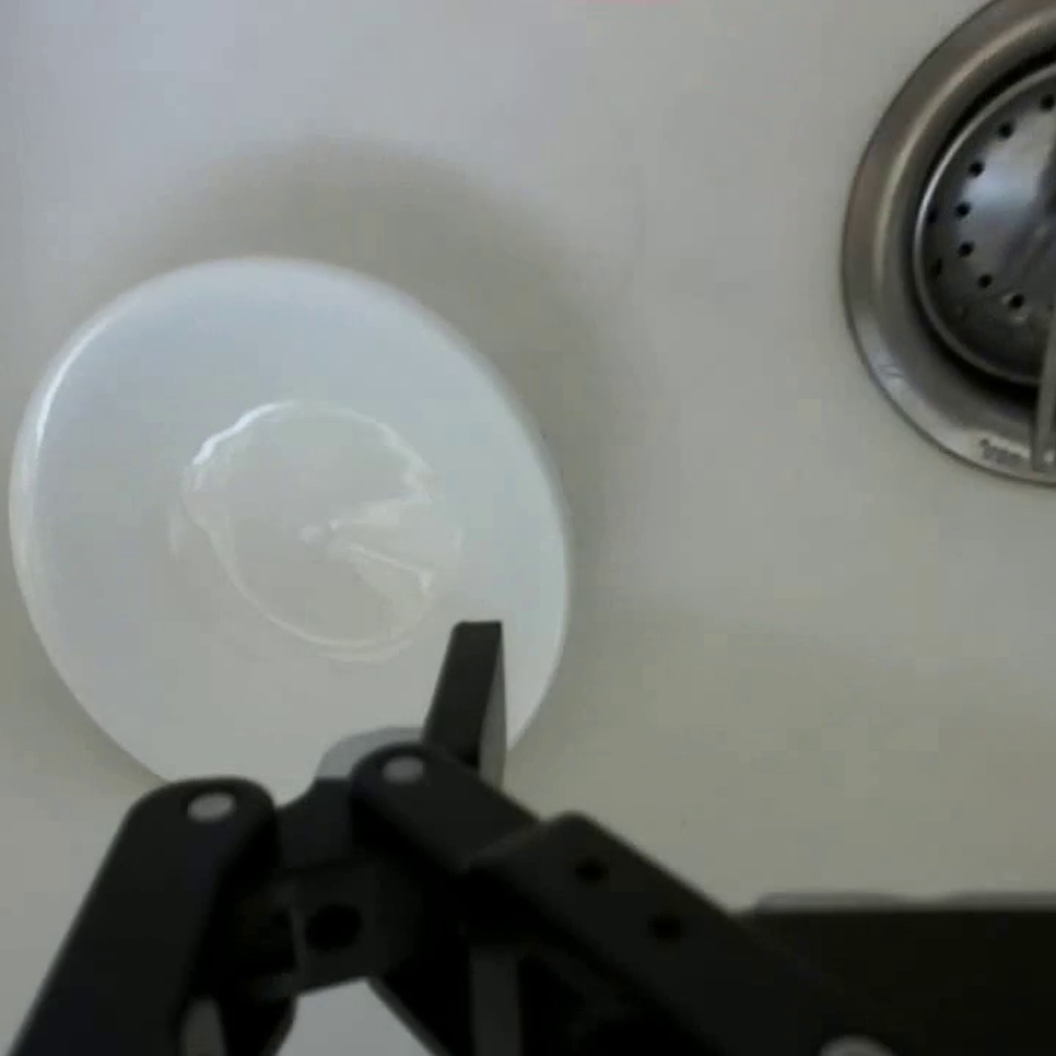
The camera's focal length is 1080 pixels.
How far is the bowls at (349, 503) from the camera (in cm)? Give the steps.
True span ~ 14.2 cm
Endpoints: (21, 590), (544, 452)
Span in pixels = sqrt((544 - 21)**2 + (590 - 452)**2) = 541 px
Depth = focal length * true span / span in pixels = 1080 * 14.2 / 541 = 28.3 cm
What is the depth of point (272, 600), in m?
0.290
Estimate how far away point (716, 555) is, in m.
0.277
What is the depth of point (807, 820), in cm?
29.3
